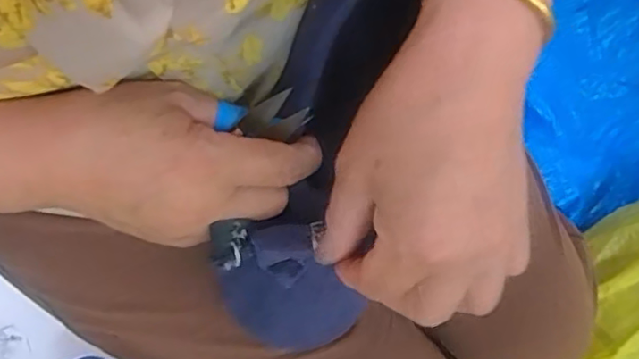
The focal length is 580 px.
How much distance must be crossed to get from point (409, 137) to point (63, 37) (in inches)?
5.16

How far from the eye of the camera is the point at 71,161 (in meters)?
0.263

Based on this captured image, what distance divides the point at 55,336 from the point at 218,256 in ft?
2.145

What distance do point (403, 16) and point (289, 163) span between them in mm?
127

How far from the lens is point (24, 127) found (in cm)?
26.1

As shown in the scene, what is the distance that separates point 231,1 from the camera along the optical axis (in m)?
0.232

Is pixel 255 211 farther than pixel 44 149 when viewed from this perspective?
Yes

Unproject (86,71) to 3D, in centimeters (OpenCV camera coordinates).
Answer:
(-9.2, -4.2, 23.0)

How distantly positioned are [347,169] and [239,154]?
2.12 inches

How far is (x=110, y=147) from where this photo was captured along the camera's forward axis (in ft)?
0.867

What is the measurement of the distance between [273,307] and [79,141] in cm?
13.0

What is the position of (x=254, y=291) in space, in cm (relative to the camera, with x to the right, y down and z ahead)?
(-3.5, 6.1, 31.4)

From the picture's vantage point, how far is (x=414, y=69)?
226mm

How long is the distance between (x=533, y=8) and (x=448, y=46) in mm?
38

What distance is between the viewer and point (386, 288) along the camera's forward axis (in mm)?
242

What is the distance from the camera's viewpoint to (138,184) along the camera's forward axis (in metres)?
0.265

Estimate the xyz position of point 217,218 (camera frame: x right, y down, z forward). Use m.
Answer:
(-0.050, 0.019, 0.284)

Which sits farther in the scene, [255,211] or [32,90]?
[255,211]

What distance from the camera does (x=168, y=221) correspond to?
27.5 cm

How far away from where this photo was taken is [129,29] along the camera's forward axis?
210 millimetres
